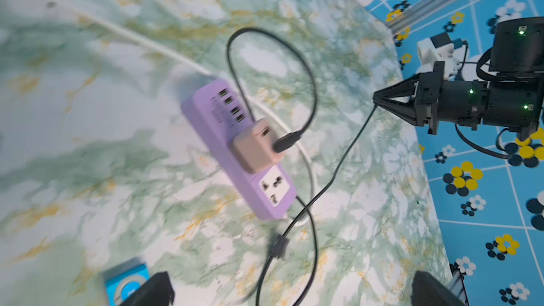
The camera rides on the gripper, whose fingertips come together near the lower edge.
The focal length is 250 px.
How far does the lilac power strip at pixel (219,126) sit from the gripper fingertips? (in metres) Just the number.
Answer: 0.199
